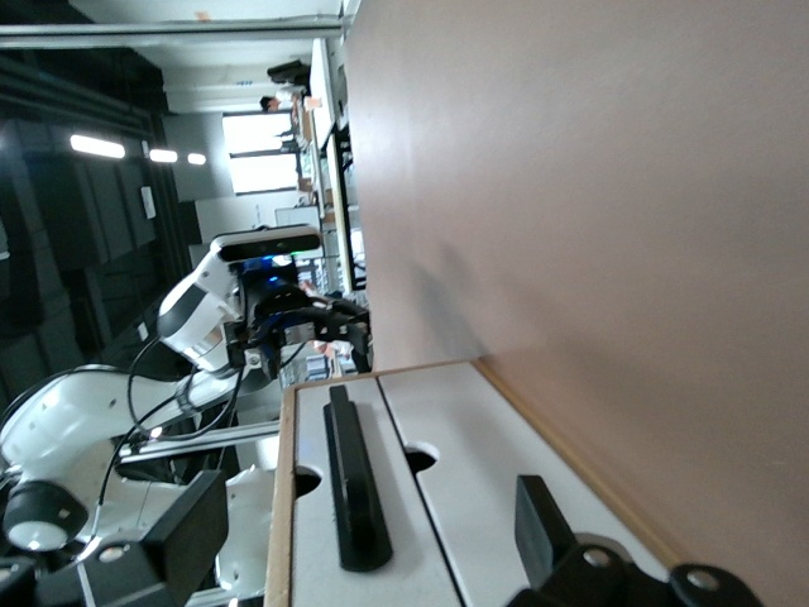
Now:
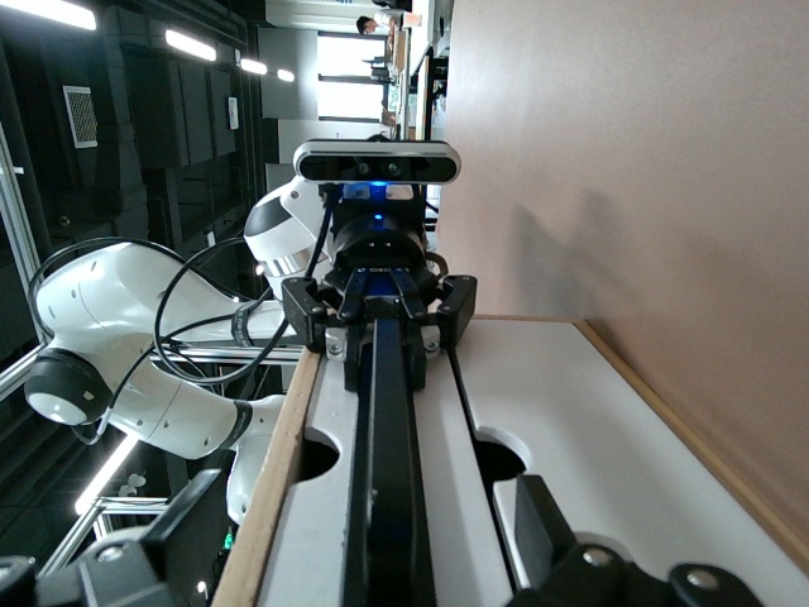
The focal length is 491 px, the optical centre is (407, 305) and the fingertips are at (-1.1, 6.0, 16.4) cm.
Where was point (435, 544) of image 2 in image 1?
[386, 511]
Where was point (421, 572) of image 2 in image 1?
[378, 522]
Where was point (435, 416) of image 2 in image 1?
[378, 443]
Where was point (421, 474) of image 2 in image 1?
[374, 477]
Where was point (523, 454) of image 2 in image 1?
[435, 453]
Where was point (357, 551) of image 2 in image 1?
[342, 519]
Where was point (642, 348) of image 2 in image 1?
[511, 372]
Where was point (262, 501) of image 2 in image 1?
[279, 510]
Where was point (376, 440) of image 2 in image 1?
[342, 457]
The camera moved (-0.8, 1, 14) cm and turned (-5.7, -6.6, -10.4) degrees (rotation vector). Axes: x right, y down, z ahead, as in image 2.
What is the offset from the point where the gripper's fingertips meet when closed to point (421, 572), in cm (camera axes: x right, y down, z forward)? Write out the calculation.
Same point in image 1: (378, 522)
Lens distortion: small
Without the rotation = (378, 522) rotated by (5.7, 6.6, 10.4) degrees = (402, 462)
Parallax in y = 462 - 572 = -110 px
Pixels from centre = 462 - 305 = 157 px
Depth = (focal length × move down - pixels from centre × move ahead) / parallax = (491 × 1 - 157 × 14) / (-110) = (491 - 2198) / (-110) = -1707 / (-110) = 15.5 cm
Right of the camera = (x - centre x) × depth / focal length = (421 - 407) × 15.5 / 491 = 0.4 cm
Down from the camera = (y - centre y) × depth / focal length = (572 - 305) × 15.5 / 491 = 8.4 cm
From the fingertips = (right, down, depth) - fingertips = (0.4, 8.4, 15.5) - (-1.1, 6.0, 16.4) = (1.5, 2.4, -0.9) cm
Between the fingers? no
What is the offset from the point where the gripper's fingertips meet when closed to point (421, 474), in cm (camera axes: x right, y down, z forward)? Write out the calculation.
Same point in image 1: (374, 477)
Lens distortion: small
Without the rotation = (374, 477) rotated by (5.7, 6.6, 10.4) degrees = (405, 420)
Parallax in y = 420 - 474 = -54 px
Pixels from centre = 420 - 305 = 115 px
Depth = (focal length × move down - pixels from centre × move ahead) / parallax = (491 × 1 - 115 × 14) / (-54) = (491 - 1610) / (-54) = -1119 / (-54) = 20.7 cm
Right of the camera = (x - centre x) × depth / focal length = (421 - 407) × 20.7 / 491 = 0.6 cm
Down from the camera = (y - centre y) × depth / focal length = (474 - 305) × 20.7 / 491 = 7.1 cm
From the fingertips = (right, down, depth) - fingertips = (0.6, 7.1, 20.7) - (-1.1, 6.0, 16.4) = (1.7, 1.1, 4.3) cm
Between the fingers? no
